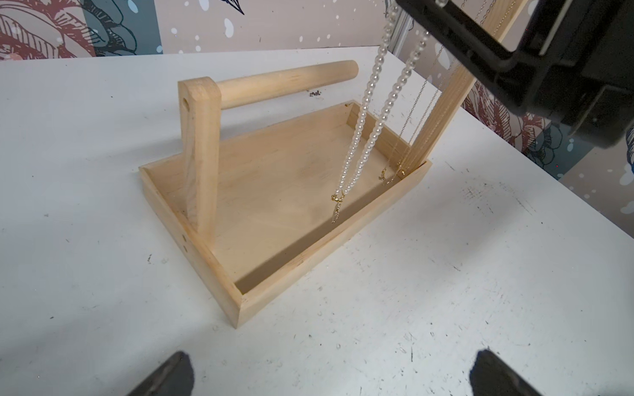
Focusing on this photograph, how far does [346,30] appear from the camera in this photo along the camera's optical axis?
680 millimetres

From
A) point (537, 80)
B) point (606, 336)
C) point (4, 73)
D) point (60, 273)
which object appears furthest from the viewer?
point (4, 73)

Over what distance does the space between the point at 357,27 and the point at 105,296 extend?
70.3 centimetres

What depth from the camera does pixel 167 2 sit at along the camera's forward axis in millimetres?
439

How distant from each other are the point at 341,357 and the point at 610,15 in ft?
0.783

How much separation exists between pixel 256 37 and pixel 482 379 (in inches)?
23.72

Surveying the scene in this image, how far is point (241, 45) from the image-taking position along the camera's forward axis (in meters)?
0.548

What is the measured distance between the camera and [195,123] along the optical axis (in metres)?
0.154

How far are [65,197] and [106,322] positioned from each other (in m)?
0.120

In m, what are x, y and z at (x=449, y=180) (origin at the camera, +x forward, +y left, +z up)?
(0.435, -0.205, 0.025)

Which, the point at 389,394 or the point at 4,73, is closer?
the point at 389,394

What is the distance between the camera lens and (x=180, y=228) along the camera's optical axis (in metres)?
0.230

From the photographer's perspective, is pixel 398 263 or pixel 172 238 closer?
pixel 172 238

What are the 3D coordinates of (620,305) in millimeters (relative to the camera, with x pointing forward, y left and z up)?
(356, -398, -132)

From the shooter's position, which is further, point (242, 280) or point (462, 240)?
point (462, 240)

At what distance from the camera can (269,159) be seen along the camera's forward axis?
354mm

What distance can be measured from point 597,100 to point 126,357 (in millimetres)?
279

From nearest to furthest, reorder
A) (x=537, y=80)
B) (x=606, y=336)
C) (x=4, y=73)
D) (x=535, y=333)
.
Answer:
(x=537, y=80) → (x=535, y=333) → (x=606, y=336) → (x=4, y=73)

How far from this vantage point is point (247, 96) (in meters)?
0.170

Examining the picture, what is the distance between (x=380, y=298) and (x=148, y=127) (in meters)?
0.311

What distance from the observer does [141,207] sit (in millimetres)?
274

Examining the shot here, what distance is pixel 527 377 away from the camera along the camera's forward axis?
0.856 feet

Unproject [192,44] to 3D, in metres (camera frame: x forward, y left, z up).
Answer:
(0.494, 0.207, 0.240)
